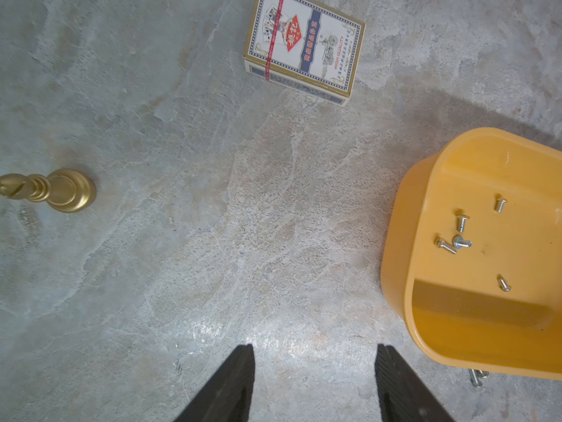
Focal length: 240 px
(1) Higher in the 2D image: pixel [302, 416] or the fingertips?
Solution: In the 2D image, the fingertips appear higher than pixel [302, 416].
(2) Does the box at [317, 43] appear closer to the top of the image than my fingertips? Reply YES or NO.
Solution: YES.
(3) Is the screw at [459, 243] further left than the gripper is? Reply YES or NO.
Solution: NO
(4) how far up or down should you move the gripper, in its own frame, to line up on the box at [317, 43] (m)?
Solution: The up/down move of the end effector in its own frame that lines it up with the box at [317, 43] is 0.116 m up.
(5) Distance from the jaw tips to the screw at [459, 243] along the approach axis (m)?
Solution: 0.135 m more.
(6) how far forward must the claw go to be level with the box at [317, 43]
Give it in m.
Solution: About 0.164 m, forward only.
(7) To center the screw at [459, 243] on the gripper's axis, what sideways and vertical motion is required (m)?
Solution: Move 0.138 m to the right and 0.039 m down.
